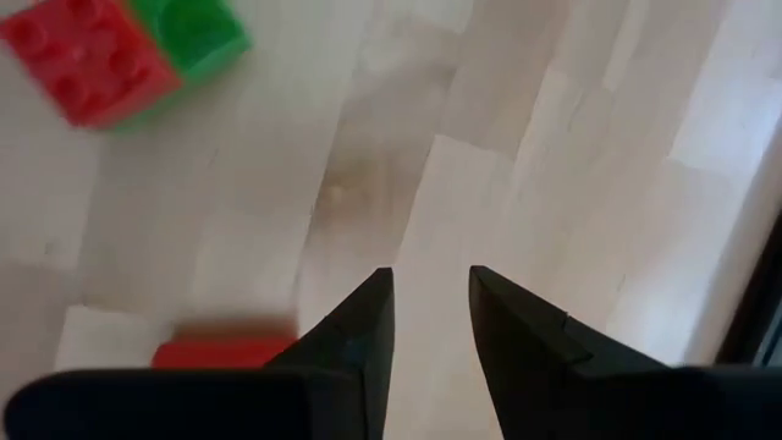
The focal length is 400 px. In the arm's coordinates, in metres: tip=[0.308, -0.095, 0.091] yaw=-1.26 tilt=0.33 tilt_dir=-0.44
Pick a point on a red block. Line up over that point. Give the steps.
Red block: pixel (86, 49)
Going straight down, the gripper lands at: (362, 235)
Gap right in the picture: about -0.091 m
Gap up in the picture: about 0.066 m
Picture right, in the arm's axes = (cos(yaw), sin(yaw)) = (cos(-1.26), sin(-1.26)) = (0.306, -0.952)
Picture up, in the arm's axes = (-sin(yaw), cos(yaw)) = (0.952, 0.306)
Move = gap right * picture right + gap up * picture up = -0.091 * (0.306, -0.952) + 0.066 * (0.952, 0.306) = (0.035, 0.107) m
Goal = tip + move = (0.308, -0.095) + (0.035, 0.107) = (0.343, 0.012) m
Length of the move = sqrt(0.035^2 + 0.107^2) = 0.113 m
Lined up before moving (within 0.02 m)? 0.113 >= 0.02, so no
